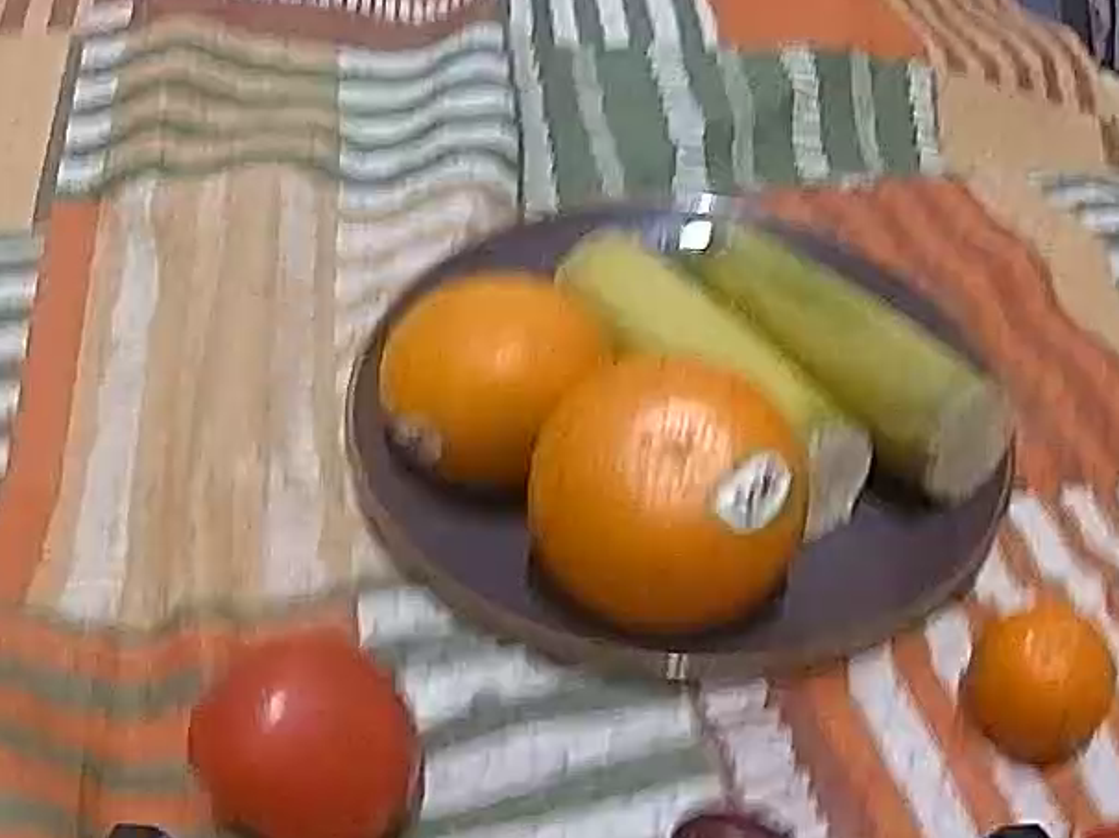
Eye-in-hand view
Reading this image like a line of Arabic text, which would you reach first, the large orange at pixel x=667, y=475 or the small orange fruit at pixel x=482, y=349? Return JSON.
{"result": "the large orange"}
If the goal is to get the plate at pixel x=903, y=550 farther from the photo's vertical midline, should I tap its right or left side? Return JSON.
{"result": "left"}
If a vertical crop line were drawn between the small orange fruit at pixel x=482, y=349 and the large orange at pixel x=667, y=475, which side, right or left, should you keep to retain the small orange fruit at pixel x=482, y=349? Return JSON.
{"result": "left"}
